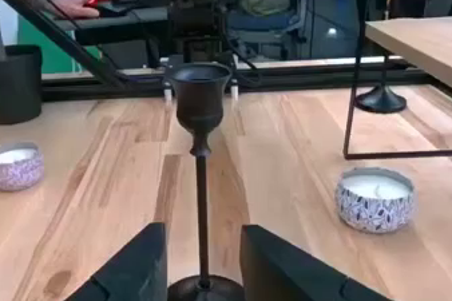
Would the white candle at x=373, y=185 be left of centre in a horizontally flipped copy of this image?
Answer:
Yes.
In a selfie-style mirrored version of this photo, is the purple patterned candle tin at x=15, y=159 on the right side?
Answer:
Yes.
Trimming one side off the image so that the white candle is cut out, which side goes, the left or right?
Answer:
Right.
